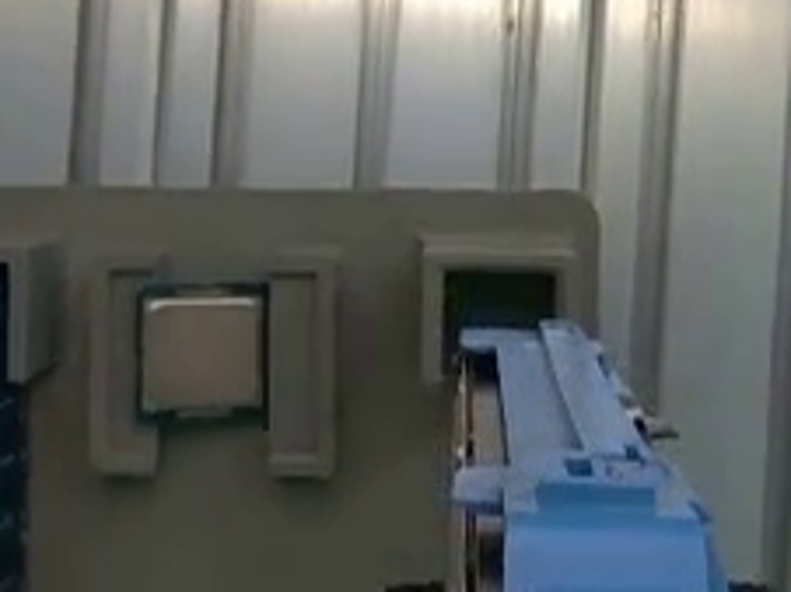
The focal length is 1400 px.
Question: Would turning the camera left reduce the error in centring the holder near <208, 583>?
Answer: Yes

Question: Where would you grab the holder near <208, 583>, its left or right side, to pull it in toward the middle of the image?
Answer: Right

